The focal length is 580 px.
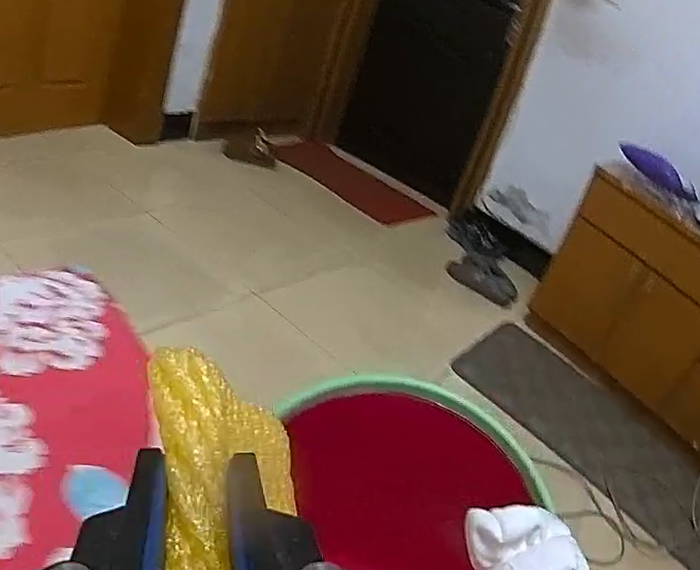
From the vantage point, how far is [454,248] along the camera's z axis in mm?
2305

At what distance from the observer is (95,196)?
65.79 inches

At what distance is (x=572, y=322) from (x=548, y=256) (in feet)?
2.025

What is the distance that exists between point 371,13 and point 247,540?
9.614ft

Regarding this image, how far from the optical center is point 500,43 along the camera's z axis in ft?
7.778

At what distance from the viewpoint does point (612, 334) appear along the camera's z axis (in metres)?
1.696

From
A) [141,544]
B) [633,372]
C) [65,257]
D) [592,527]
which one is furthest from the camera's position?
[633,372]

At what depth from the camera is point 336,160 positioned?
9.065 feet

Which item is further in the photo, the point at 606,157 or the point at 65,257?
the point at 606,157

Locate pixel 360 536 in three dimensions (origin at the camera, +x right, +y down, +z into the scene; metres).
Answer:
(0.019, 0.241, 0.522)

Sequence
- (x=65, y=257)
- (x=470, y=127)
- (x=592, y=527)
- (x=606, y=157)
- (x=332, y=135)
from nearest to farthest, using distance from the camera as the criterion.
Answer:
1. (x=592, y=527)
2. (x=65, y=257)
3. (x=606, y=157)
4. (x=470, y=127)
5. (x=332, y=135)

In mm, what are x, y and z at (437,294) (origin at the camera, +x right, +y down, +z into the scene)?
(291, 30, 1892)

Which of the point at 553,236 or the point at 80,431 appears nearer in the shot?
the point at 80,431

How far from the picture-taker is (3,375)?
0.291 meters

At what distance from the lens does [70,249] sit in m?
1.379

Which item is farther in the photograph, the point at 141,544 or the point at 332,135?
the point at 332,135

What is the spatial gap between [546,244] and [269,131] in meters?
1.390

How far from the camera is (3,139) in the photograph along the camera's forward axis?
182.2 centimetres

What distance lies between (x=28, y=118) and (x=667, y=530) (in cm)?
252.0

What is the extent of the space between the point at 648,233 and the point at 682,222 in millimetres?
119

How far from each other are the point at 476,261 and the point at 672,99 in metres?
1.037

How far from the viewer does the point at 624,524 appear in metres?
1.242

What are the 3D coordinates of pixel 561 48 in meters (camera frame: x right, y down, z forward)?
(0.908, -0.945, 2.097)
